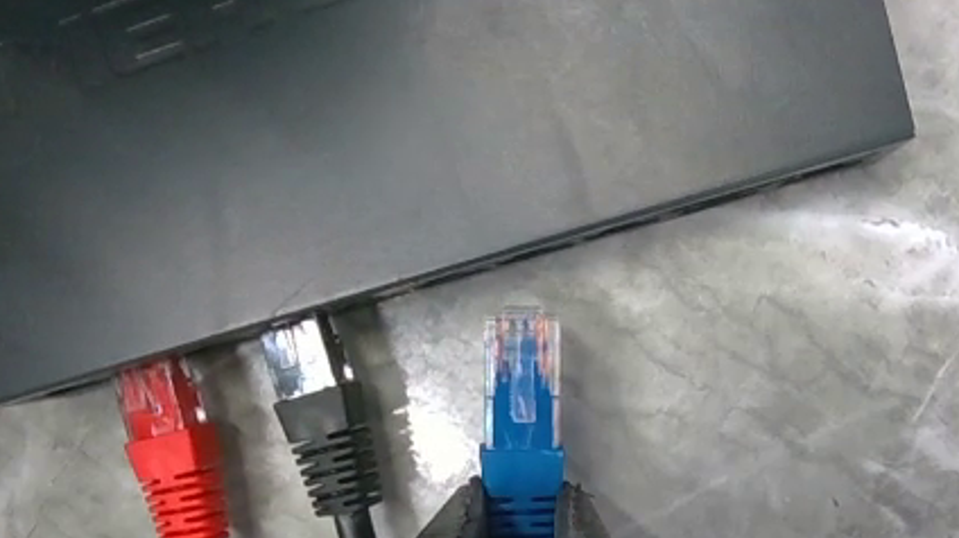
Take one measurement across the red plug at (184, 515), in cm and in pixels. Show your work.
Actual span ≈ 1.3 cm
Opposite edges: (157, 526), (225, 501)
Apparent span = √((225 - 157)² + (526 - 501)²) = 72 px
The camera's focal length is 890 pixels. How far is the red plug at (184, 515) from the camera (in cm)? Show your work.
Depth = focal length · actual span / apparent span = 890 · 1.3 / 72 = 16.1 cm
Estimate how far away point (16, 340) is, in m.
0.15
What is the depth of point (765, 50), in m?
0.13
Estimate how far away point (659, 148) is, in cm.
13.1
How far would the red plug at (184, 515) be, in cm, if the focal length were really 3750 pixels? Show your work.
Depth = focal length · actual span / apparent span = 3750 · 1.3 / 72 = 67.7 cm
